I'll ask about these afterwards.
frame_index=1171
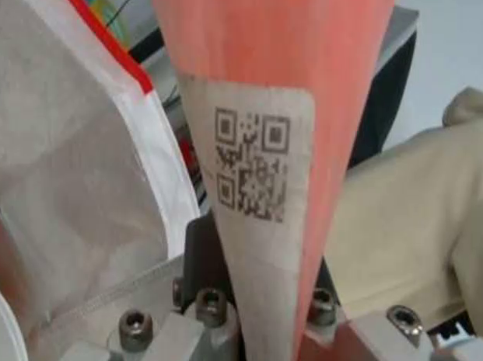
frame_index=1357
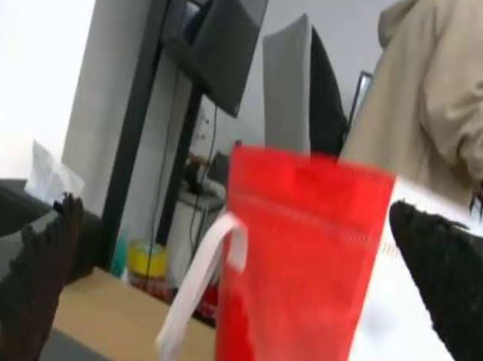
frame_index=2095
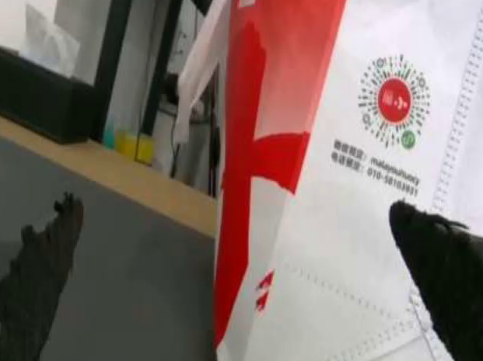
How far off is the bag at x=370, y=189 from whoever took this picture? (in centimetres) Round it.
Depth: 25 cm.
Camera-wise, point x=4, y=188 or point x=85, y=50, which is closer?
Point x=4, y=188 sits closer.
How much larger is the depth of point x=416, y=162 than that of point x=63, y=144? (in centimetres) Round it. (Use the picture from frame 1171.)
My estimate is 54 cm.
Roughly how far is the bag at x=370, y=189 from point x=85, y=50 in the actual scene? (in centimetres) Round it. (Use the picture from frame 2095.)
Around 97 cm.
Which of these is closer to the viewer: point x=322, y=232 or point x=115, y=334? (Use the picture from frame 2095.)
Point x=322, y=232 is nearer.
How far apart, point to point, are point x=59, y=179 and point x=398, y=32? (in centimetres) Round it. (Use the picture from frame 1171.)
Around 124 cm, point to point.
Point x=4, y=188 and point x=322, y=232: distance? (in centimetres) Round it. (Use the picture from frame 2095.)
Approximately 38 cm.
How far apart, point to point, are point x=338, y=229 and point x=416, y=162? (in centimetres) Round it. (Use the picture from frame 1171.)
It's about 19 cm.
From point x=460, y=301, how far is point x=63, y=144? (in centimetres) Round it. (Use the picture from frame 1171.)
77 cm or so.
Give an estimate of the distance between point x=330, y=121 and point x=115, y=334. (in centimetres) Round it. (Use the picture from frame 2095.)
My estimate is 21 cm.
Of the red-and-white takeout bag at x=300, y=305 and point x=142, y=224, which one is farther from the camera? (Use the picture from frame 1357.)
Point x=142, y=224 is further away.
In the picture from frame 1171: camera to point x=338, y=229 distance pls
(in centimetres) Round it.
84 cm, roughly.
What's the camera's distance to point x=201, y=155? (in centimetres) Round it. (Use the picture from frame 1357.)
269 cm or so.
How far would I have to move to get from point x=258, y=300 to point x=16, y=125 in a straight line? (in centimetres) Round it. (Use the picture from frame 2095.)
Around 65 cm, point to point.
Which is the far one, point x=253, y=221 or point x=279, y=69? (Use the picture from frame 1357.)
My answer is point x=279, y=69.
